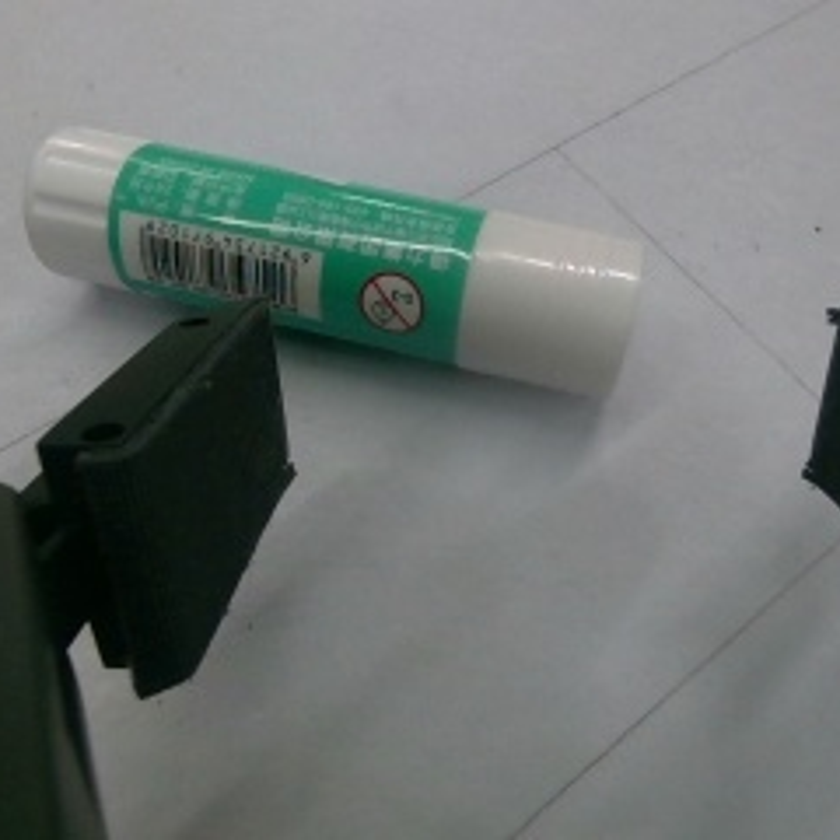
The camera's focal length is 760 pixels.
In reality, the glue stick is 2.3 cm wide.
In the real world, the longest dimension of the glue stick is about 9.7 cm.
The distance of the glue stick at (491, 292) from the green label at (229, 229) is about 4.1 cm.
